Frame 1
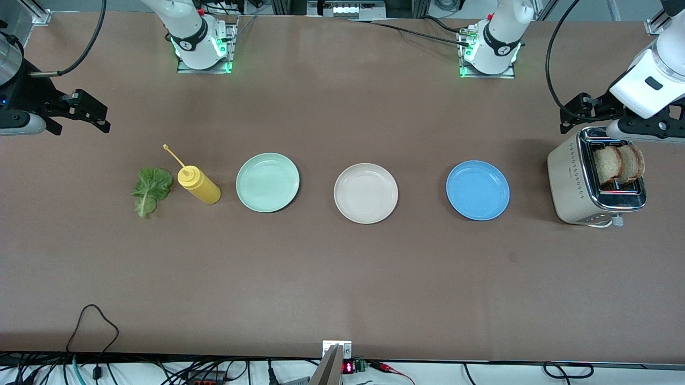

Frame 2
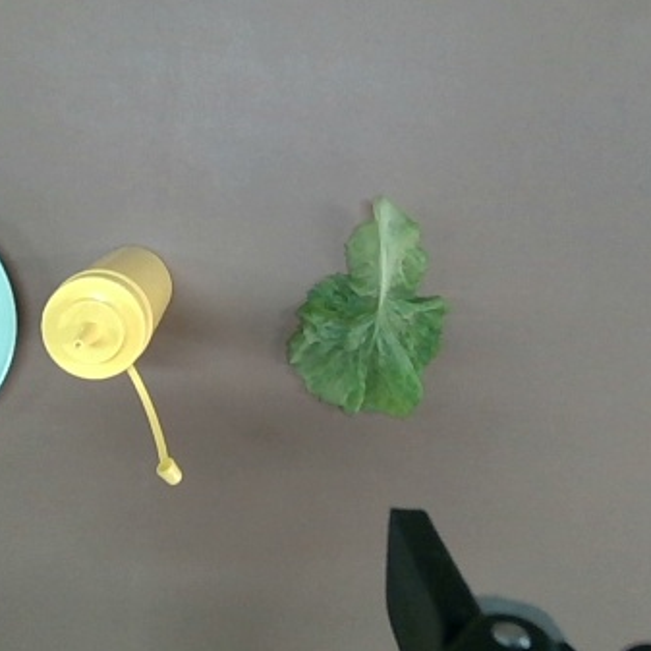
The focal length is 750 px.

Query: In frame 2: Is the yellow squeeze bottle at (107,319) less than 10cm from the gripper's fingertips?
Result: No.
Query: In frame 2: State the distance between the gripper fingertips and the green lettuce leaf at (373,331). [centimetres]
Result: About 43.6cm.
